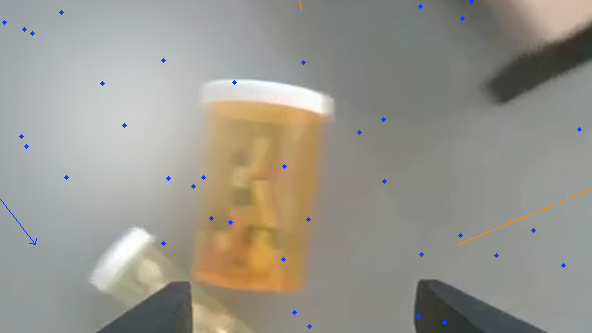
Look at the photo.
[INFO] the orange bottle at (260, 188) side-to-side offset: left: 1.3 cm
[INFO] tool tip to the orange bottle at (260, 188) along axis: 8.2 cm
